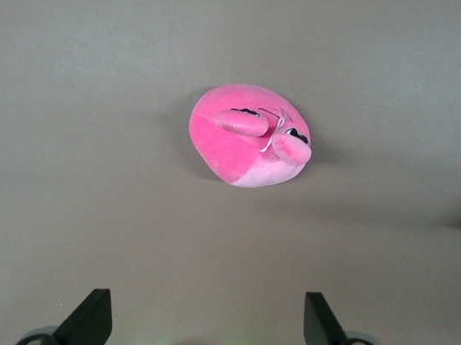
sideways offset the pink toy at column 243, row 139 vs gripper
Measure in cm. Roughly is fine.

That's 3 cm right.

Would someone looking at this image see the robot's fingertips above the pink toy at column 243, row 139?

No.

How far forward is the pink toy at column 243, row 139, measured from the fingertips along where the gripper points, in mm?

264 mm ahead.

